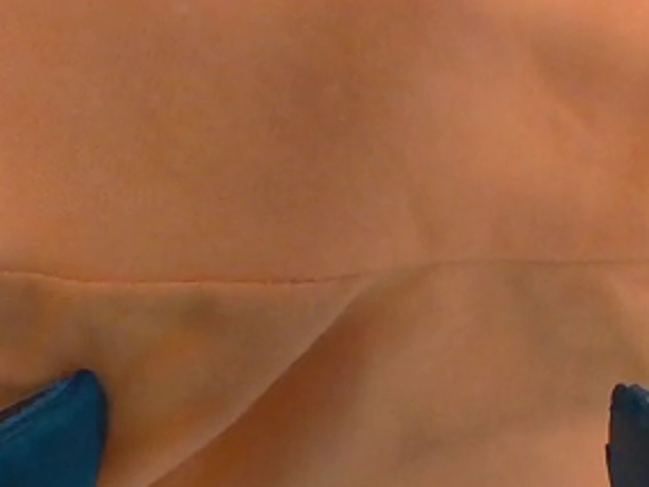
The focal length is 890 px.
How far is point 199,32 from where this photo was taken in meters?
0.14

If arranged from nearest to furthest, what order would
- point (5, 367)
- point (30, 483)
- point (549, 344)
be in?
point (30, 483) < point (5, 367) < point (549, 344)

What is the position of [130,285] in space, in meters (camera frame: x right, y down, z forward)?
(-0.031, 0.007, 0.146)

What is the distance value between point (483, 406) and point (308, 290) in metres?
0.04

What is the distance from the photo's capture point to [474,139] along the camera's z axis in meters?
0.15

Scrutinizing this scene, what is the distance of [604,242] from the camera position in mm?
166

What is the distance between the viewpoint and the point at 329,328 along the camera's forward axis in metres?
0.16

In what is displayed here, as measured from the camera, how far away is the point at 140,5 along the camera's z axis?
13.5 cm

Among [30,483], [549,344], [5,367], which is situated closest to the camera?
[30,483]

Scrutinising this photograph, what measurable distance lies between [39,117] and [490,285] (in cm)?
8.3

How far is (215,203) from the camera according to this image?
0.14 metres

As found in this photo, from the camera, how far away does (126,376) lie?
15.0 centimetres

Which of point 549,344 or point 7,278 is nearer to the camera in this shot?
point 7,278

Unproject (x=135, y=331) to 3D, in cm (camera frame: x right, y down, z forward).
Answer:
(-3.1, 1.5, 14.8)

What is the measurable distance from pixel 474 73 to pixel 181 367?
7.0 cm

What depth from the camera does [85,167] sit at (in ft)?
0.46

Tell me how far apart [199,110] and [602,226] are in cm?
7.7

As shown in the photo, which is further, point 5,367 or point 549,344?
point 549,344

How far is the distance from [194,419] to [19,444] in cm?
3.9

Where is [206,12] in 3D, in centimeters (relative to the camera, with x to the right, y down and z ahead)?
(-1.8, -3.5, 13.8)

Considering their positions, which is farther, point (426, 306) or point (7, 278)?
point (426, 306)

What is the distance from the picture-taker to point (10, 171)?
136mm
